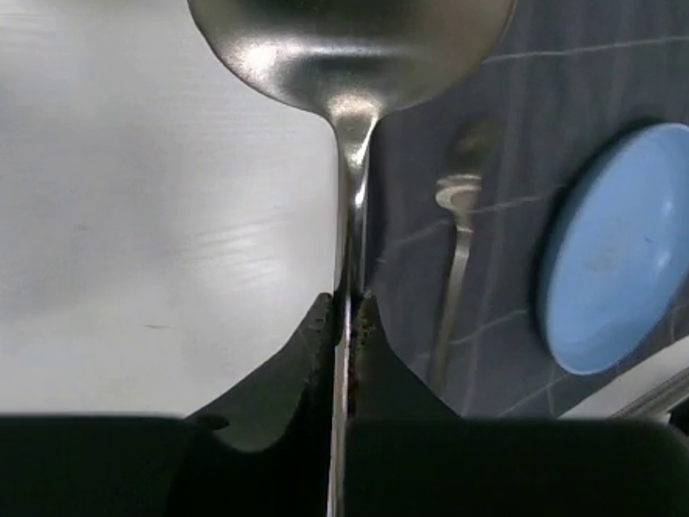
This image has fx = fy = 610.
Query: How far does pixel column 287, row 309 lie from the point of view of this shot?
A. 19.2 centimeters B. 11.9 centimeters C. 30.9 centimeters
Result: C. 30.9 centimeters
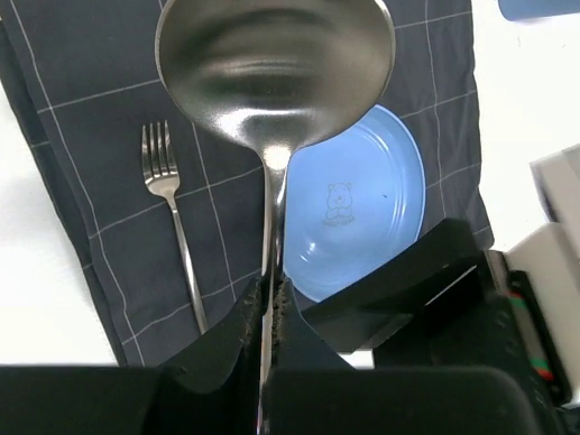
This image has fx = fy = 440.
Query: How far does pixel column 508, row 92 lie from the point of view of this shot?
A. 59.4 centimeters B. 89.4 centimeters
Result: A. 59.4 centimeters
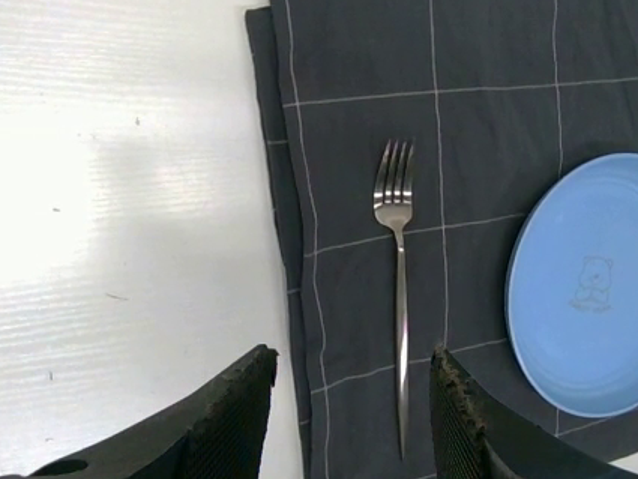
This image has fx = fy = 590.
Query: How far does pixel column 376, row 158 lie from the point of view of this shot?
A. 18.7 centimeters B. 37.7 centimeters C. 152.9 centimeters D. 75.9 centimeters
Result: B. 37.7 centimeters
